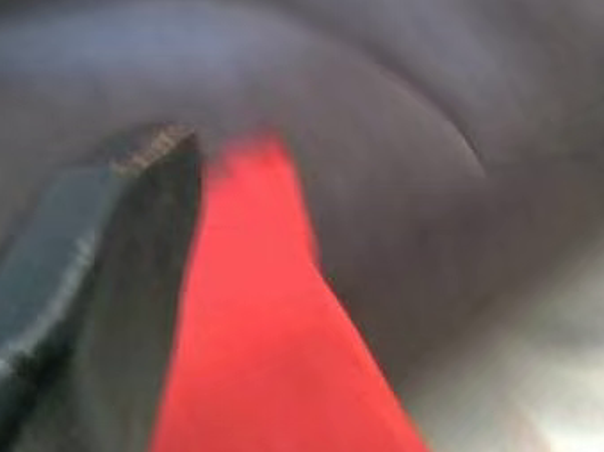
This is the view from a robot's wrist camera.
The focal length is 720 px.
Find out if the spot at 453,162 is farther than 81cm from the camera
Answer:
no
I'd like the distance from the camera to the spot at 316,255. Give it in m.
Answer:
0.514m
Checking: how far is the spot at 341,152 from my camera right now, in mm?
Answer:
551mm
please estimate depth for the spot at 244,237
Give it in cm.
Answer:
40.9cm
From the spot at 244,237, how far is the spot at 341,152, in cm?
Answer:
16.7cm
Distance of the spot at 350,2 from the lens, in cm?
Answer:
76.3cm
